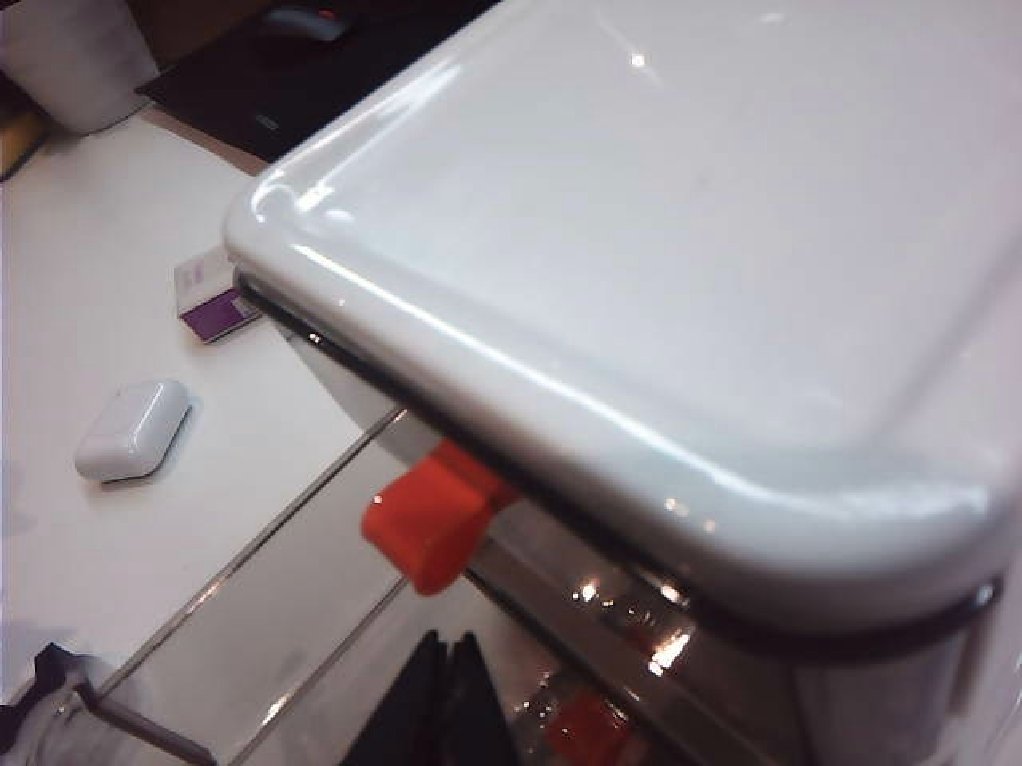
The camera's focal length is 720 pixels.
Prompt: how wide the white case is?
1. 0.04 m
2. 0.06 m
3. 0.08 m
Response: 2.

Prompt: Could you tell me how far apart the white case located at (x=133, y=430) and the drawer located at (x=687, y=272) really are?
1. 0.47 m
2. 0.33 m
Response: 2.

